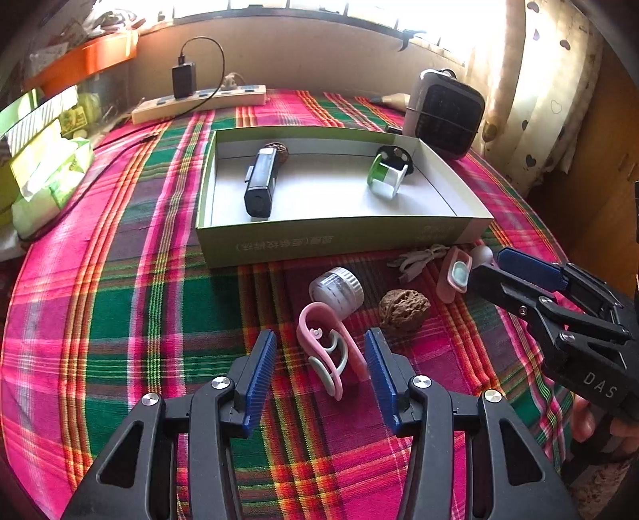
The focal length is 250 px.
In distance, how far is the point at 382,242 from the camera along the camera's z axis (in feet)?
0.554

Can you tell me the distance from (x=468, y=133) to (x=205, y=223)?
1.221 feet

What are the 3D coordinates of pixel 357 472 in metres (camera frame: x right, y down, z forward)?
(0.019, 0.101, 0.093)

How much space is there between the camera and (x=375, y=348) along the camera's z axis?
9.5cm

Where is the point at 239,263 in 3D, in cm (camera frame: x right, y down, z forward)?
(-5.1, -0.6, 14.9)

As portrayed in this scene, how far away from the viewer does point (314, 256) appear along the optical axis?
0.547 ft

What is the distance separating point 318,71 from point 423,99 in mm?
355

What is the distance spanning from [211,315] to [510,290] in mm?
164

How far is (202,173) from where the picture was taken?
208 mm

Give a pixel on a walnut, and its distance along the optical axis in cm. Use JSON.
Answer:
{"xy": [403, 308], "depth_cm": 12.5}

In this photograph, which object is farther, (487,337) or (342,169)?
(342,169)

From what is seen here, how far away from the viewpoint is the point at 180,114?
11.91 inches

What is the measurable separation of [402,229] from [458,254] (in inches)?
2.12

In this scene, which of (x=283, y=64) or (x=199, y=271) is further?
(x=283, y=64)

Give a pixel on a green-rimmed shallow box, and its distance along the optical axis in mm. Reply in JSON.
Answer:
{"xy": [344, 238], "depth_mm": 155}

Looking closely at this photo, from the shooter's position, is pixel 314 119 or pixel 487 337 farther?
pixel 314 119

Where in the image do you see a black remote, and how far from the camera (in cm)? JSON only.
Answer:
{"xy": [260, 182], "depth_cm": 16.3}

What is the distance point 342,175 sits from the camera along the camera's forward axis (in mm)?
231

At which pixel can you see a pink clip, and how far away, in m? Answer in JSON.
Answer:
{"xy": [330, 352], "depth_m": 0.119}

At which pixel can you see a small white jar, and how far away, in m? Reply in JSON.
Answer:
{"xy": [338, 286], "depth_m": 0.127}

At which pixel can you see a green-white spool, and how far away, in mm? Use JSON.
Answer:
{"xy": [386, 176], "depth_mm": 210}

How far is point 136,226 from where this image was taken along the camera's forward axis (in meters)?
0.160

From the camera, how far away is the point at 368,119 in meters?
0.376
